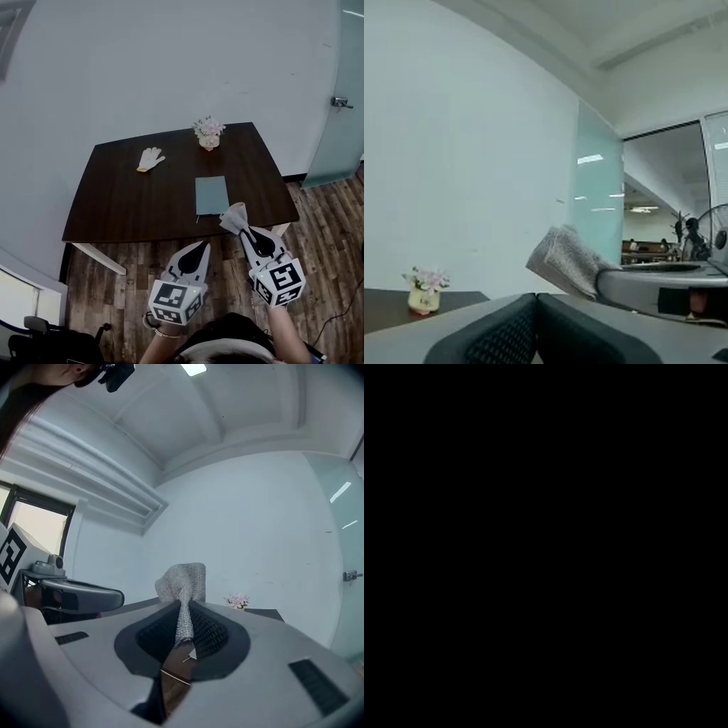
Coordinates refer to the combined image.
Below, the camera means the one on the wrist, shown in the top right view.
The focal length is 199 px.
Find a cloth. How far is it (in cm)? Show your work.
Location: (567, 254)
Edges: (540, 242), (597, 277)
Apparent span = sqrt((597 - 540)^2 + (277 - 242)^2) = 67 px
Real span ≈ 5.9 cm
Distance from the camera = focal length * real span / apparent span = 199 * 5.9 / 67 = 17.5 cm
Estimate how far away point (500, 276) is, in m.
1.214
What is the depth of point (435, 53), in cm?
104.1
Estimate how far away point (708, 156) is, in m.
1.658
